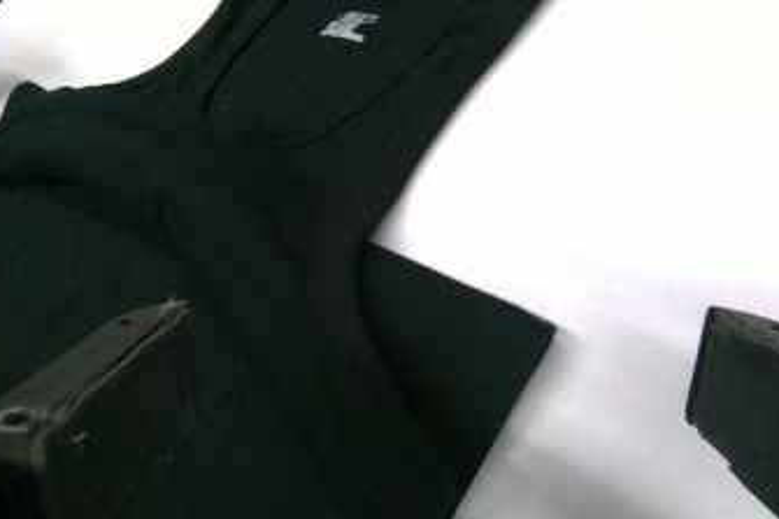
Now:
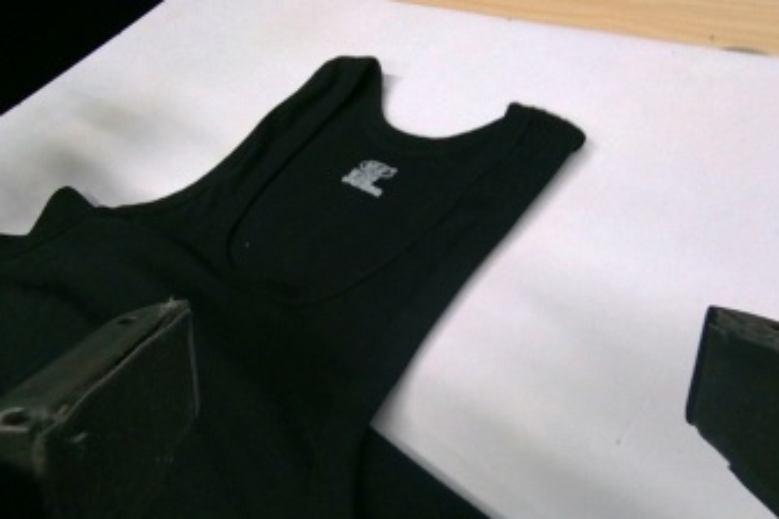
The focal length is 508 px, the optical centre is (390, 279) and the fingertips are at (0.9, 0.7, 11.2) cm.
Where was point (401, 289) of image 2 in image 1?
[392, 117]
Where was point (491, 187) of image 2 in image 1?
[482, 8]
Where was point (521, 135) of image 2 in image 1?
out of view
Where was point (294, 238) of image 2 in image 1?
[273, 92]
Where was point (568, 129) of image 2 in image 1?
out of view
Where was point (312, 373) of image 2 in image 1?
[303, 202]
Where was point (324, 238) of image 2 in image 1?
[306, 87]
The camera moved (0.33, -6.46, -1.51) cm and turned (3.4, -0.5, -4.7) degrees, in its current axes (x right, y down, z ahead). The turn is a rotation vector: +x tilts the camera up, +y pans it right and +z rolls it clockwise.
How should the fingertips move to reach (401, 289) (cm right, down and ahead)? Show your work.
Same point in image 1: (392, 117)
Lens distortion: small
Corrected for the turn = (392, 117) rotated by (-3.4, 0.5, 4.7) degrees = (408, 150)
Shift in y = 150 - 289 = -139 px
Pixels from centre = 150 - 279 = -129 px
Depth = (focal length * move down - pixels from centre * move ahead) / shift = (508 * (-6.46) - (-129) * (-1.51)) / (-139) = (-3281.68 - 194.79) / (-139) = -3476.47 / (-139) = 25.0 cm
Right of the camera = (x - centre x) * depth / focal length = (401 - 390) * 25.0 / 508 = 0.5 cm
Down from the camera = (y - centre y) * depth / focal length = (289 - 279) * 25.0 / 508 = 0.5 cm
Offset = (right, down, depth) - fingertips = (0.5, 0.5, 25.0) - (0.9, 0.7, 11.2) = (-0.4, -0.2, 13.8) cm
Is that point where the fingertips would close? no
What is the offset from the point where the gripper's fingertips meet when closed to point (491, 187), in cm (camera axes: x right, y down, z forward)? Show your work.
Same point in image 1: (482, 8)
Lens distortion: small
Corrected for the turn = (482, 8) rotated by (-3.4, 0.5, 4.7) degrees = (504, 53)
Shift in y = 53 - 187 = -134 px
Pixels from centre = 53 - 279 = -226 px
Depth = (focal length * move down - pixels from centre * move ahead) / shift = (508 * (-6.46) - (-226) * (-1.51)) / (-134) = (-3281.68 - 341.26) / (-134) = -3622.94 / (-134) = 27.0 cm
Right of the camera = (x - centre x) * depth / focal length = (491 - 390) * 27.0 / 508 = 5.4 cm
Down from the camera = (y - centre y) * depth / focal length = (187 - 279) * 27.0 / 508 = -4.9 cm
Offset = (right, down, depth) - fingertips = (5.4, -4.9, 27.0) - (0.9, 0.7, 11.2) = (4.5, -5.6, 15.8) cm
Is that point where the fingertips would close? no
